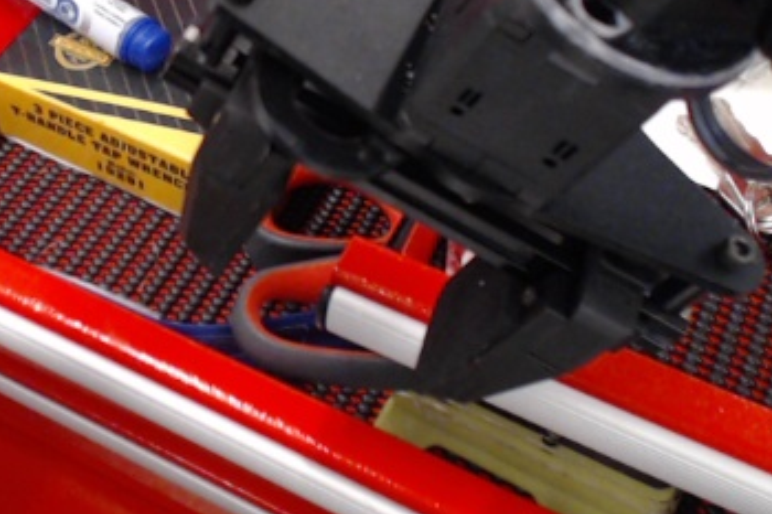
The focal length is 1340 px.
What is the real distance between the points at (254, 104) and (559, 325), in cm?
6.4
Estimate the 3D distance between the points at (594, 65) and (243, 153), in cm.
7.0
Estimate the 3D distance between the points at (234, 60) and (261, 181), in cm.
2.1
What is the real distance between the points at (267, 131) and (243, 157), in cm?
0.8
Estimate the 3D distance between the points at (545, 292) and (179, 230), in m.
0.069
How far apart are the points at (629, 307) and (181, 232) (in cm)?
8.2
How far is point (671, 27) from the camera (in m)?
0.172
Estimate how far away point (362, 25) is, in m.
0.221
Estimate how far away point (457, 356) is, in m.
0.263
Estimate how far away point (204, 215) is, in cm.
24.5
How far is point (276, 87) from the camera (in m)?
0.224
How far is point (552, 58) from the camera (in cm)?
18.8
